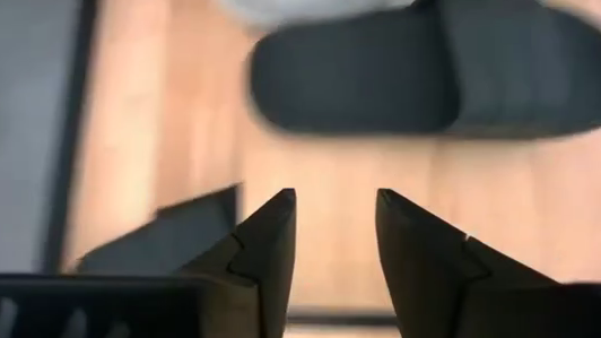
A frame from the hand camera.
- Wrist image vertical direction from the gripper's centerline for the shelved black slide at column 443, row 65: up
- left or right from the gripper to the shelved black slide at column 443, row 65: right
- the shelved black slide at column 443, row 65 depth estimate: 23.0 centimeters
